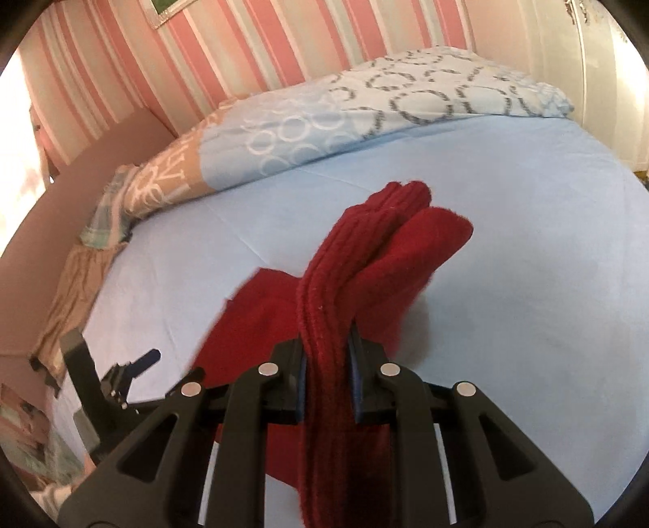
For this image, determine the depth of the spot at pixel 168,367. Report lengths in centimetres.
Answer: 36.3 cm
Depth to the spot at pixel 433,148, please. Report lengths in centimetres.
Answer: 51.2 cm
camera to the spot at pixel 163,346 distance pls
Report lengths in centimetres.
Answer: 40.2 cm
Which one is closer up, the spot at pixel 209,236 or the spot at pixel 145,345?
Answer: the spot at pixel 145,345
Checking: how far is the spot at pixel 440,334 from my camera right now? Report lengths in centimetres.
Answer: 26.8 cm
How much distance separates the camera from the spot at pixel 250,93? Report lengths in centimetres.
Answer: 123.7 cm
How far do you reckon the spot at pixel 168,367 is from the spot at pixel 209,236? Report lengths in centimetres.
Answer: 34.8 cm
